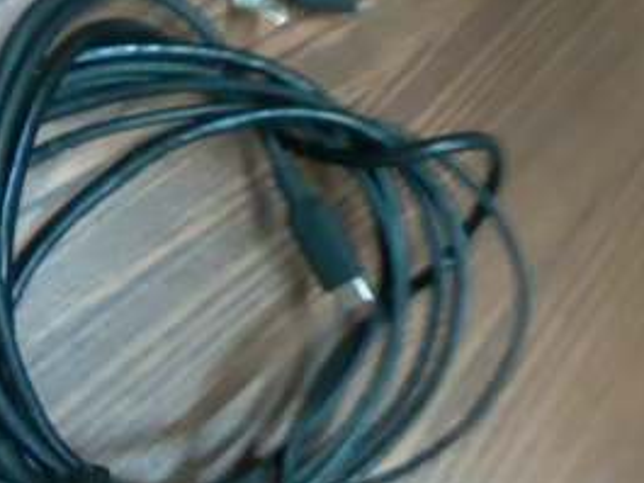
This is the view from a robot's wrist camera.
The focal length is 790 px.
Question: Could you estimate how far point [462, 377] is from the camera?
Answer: 27.0cm

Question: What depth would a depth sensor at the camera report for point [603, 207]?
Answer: 30.5cm

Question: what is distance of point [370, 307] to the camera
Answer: 24.6cm

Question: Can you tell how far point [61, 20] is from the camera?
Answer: 19.8cm

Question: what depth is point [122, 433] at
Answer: 21.4cm

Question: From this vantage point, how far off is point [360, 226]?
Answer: 24.8cm

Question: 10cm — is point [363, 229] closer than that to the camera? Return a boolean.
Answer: false

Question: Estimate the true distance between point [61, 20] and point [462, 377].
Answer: 16.4cm

